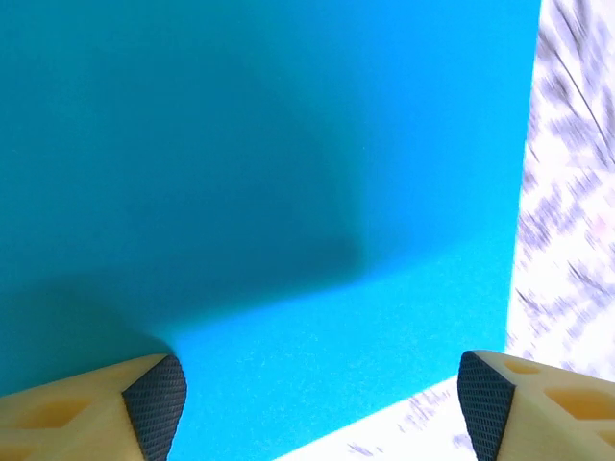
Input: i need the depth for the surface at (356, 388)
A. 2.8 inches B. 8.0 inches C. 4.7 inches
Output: C
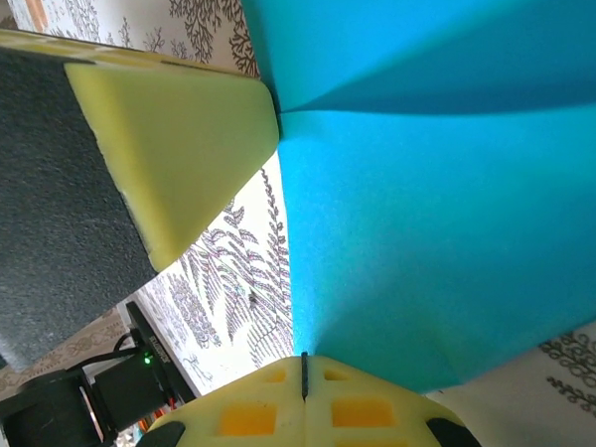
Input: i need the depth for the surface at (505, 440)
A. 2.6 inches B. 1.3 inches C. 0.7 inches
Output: A
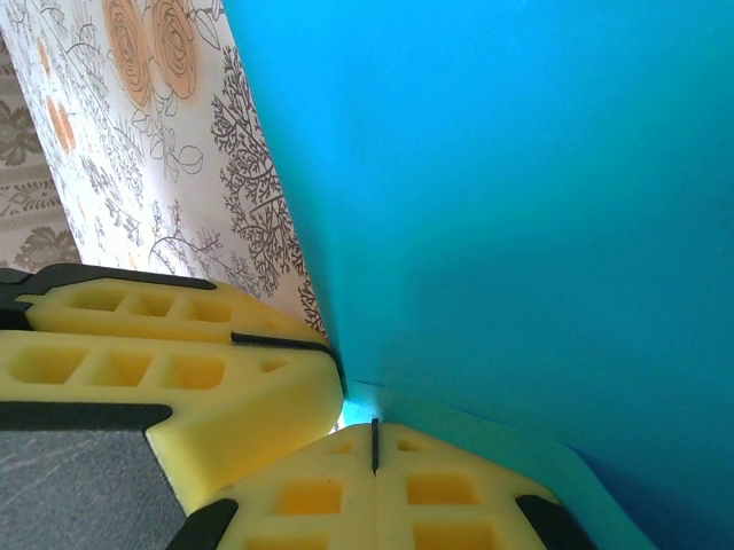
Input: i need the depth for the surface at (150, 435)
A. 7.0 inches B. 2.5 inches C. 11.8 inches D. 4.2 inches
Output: B
